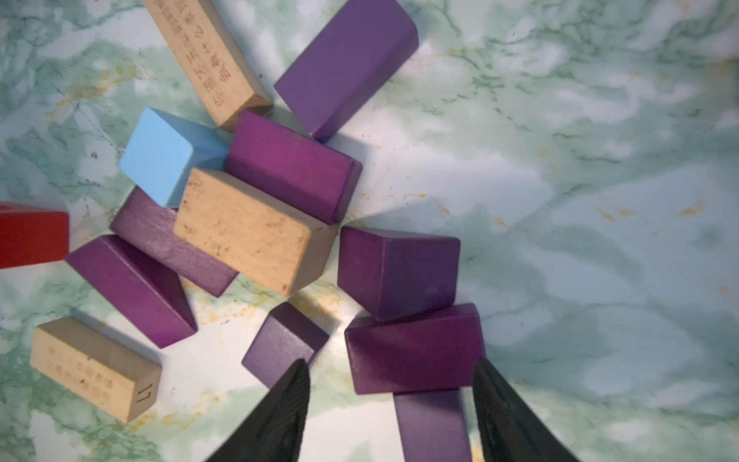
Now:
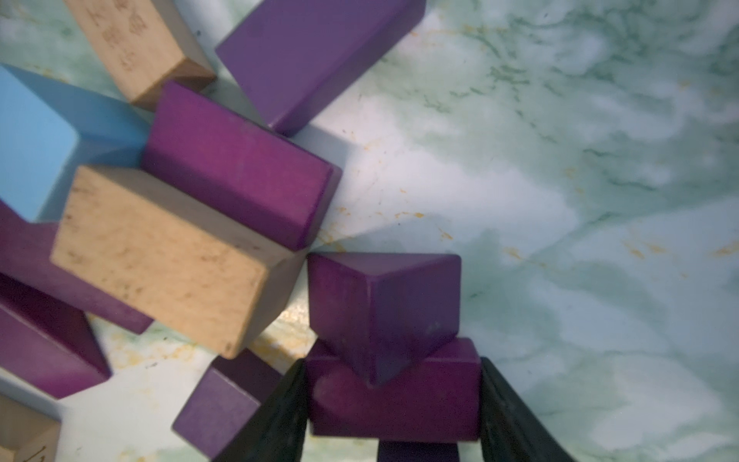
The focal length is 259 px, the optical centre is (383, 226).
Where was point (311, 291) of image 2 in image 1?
[341, 257]
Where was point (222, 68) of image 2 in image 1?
[277, 98]
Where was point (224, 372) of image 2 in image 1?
[279, 320]
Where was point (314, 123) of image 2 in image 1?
[341, 131]
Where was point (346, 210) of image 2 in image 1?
[366, 195]
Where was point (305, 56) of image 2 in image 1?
[333, 84]
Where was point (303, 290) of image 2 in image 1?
[335, 259]
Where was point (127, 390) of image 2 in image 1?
[207, 341]
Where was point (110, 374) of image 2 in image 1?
[196, 329]
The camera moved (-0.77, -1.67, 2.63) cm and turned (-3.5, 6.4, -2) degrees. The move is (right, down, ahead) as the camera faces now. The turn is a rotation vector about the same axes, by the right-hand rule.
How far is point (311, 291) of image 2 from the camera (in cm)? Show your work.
Same point in image 1: (341, 257)
Lens distortion: small
Corrected for the turn = (341, 257) rotated by (3.5, -6.4, 2) degrees = (310, 240)
Disparity in y = 240 - 291 = -51 px
Pixels from centre = 240 - 226 = 14 px
Depth = (focal length * move down - pixels from centre * move ahead) / disparity = (259 * (-1.67) - 14 * 2.63) / (-51) = (-432.53 - 36.82) / (-51) = -469.35 / (-51) = 9.2 cm
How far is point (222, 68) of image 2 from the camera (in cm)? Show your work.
Same point in image 1: (277, 98)
Lens distortion: small, but non-square pixels can throw off triangulation
Depth by eye: about 9.3 cm
